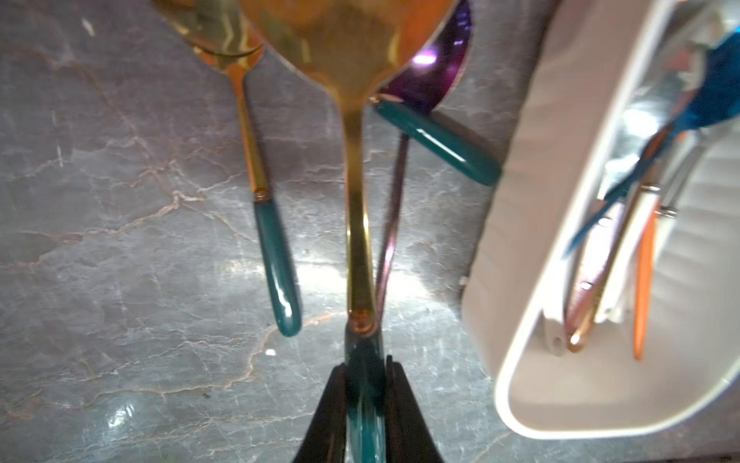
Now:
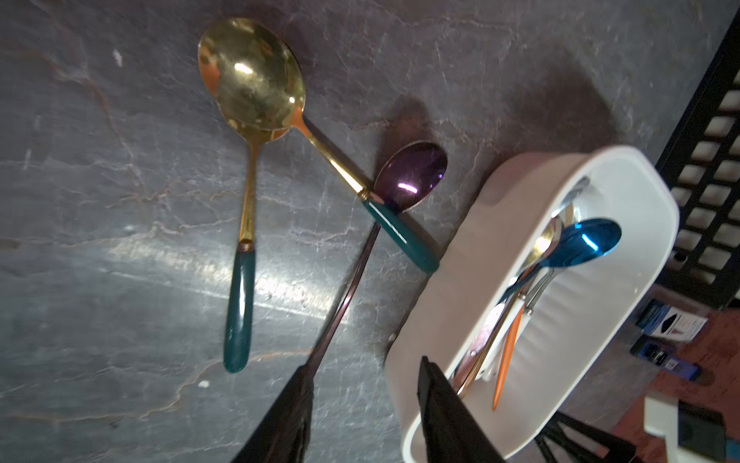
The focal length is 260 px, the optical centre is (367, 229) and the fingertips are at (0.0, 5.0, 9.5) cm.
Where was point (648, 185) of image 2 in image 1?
out of view
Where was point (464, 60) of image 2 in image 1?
out of view
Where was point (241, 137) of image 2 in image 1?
[220, 73]
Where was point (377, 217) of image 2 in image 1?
[403, 127]
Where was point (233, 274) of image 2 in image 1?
[259, 231]
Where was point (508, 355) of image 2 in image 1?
[645, 281]
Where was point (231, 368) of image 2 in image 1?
[288, 333]
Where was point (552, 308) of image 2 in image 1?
[717, 200]
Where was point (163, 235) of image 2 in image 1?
[186, 204]
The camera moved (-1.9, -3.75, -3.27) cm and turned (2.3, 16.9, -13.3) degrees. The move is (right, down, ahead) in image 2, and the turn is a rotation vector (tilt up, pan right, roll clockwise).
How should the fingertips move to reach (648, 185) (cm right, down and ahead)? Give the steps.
Same point in image 1: out of view, so can't triangulate
Depth ≈ 16.7 cm
Right of the camera = (x − centre x) × depth / focal length = (648 − 367) × 16.7 / 260 = 18.0 cm
Down from the camera = (y − centre y) × depth / focal length = (185 − 229) × 16.7 / 260 = -2.8 cm
From the fingertips = (right, down, depth) − fingertips = (18.0, -2.8, 16.7) − (0.0, 5.0, 9.5) = (18.0, -7.8, 7.2) cm
Is that point where the fingertips would close? no
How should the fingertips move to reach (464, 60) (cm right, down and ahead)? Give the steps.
Same point in image 1: out of view, so can't triangulate
Depth ≈ 16.2 cm
Right of the camera ≈ 6.1 cm
Down from the camera ≈ -9.9 cm
From the fingertips = (right, down, depth) − fingertips = (6.1, -9.9, 16.2) − (0.0, 5.0, 9.5) = (6.1, -14.9, 6.7) cm
Is that point where the fingertips would close? no
